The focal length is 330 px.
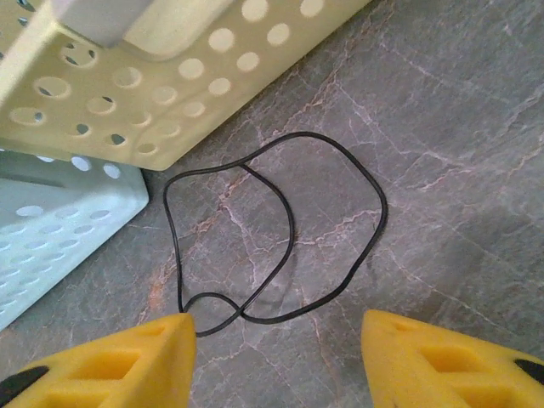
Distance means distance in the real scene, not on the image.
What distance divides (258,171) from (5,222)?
0.342 ft

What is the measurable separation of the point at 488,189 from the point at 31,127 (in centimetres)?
14.5

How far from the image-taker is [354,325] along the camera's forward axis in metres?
0.116

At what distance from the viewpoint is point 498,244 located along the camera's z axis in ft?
0.319

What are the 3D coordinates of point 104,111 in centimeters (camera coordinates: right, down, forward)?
(-5.9, -3.1, 11.4)

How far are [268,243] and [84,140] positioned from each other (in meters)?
0.081

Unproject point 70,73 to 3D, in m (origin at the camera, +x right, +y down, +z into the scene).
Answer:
(-0.058, -0.036, 0.094)

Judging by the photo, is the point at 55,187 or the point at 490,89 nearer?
the point at 490,89

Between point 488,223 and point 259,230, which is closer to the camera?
point 488,223

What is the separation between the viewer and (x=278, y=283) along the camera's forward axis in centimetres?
13.3

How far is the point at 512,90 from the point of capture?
0.329 feet

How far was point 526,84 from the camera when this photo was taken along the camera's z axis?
0.323ft

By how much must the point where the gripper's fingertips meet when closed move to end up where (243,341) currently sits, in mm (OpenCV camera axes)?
(-14, 23, 45)

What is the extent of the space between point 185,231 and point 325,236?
2.88 inches

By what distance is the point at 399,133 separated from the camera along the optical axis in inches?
4.57

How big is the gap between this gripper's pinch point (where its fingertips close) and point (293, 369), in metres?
0.043

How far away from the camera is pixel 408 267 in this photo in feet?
0.358

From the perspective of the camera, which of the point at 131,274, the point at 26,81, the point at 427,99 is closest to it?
the point at 26,81

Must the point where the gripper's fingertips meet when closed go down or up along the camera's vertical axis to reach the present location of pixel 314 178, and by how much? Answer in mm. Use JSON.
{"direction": "up", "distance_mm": 44}

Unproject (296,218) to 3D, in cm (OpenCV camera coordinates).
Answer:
(0.8, 0.7, 13.3)

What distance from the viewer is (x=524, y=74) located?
3.90 inches

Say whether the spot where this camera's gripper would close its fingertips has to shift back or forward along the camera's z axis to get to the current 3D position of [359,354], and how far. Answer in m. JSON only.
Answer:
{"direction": "forward", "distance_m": 0.020}

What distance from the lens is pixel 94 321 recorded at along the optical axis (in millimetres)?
192

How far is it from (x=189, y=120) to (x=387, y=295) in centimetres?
10.3

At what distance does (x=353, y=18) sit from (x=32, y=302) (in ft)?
0.823

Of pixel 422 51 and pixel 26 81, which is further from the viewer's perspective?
pixel 422 51

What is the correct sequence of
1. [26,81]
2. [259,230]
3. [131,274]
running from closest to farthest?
[26,81], [259,230], [131,274]
